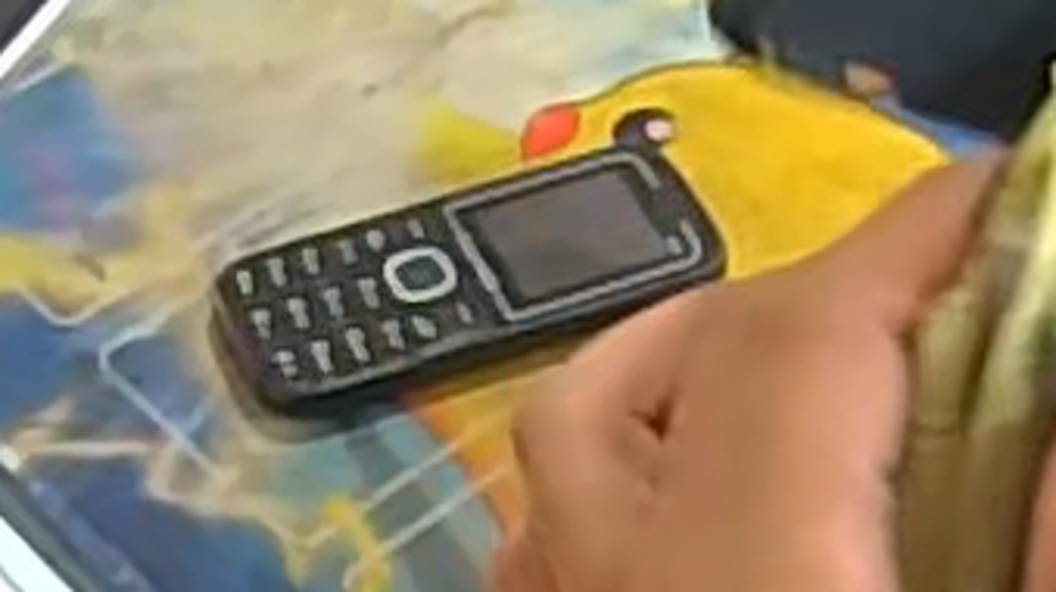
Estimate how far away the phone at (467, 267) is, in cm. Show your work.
Edge pixels: (219, 362), (702, 202)
True size across the line of sight ≈ 11.5 cm
Size in the image = √((702 − 219)² + (362 − 202)²) = 509 px
Focal length ≈ 2250 px
Depth = focal length × true size ÷ size in the image = 2250 × 11.5 ÷ 509 = 50.8 cm
